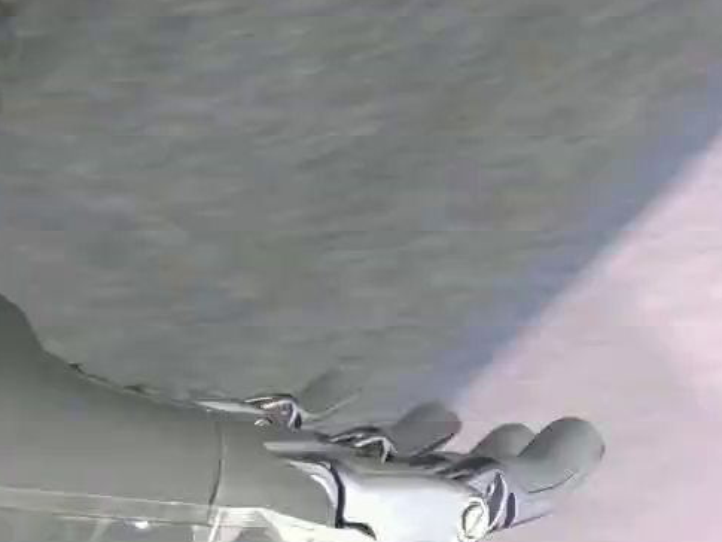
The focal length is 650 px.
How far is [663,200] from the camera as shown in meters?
1.143

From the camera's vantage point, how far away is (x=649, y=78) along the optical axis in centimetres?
106.4

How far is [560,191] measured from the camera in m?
1.086

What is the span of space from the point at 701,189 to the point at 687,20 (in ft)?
1.002

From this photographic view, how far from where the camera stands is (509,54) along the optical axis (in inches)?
39.10

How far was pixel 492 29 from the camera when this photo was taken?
973 millimetres

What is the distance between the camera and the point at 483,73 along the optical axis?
99.1 cm

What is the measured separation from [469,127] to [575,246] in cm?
30.1

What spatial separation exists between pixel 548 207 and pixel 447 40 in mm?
330

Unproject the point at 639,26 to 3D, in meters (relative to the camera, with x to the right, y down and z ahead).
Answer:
(0.458, -0.403, 1.029)

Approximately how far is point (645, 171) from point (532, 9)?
14.19 inches

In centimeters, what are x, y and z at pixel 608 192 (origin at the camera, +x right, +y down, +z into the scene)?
(43.8, -13.8, 111.1)

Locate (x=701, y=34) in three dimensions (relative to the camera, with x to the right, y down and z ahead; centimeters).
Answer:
(58.4, -40.5, 106.2)

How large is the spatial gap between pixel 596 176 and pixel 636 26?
0.251 meters

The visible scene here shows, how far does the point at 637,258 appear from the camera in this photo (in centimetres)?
113.4

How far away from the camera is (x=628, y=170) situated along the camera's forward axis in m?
1.109

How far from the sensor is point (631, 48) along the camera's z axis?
1.039 metres

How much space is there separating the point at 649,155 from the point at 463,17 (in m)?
0.426
